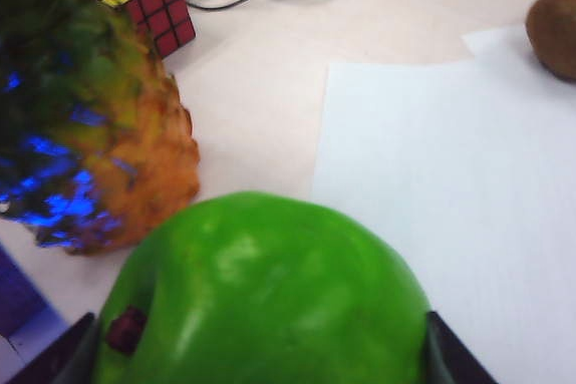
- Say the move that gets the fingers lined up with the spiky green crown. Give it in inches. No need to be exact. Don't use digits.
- Left: three inches, up: one inch.
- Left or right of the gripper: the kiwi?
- Right.
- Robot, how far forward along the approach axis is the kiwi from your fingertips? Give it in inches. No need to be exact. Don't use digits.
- Nine inches.
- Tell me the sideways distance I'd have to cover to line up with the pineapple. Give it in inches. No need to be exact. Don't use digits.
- Left: three inches.
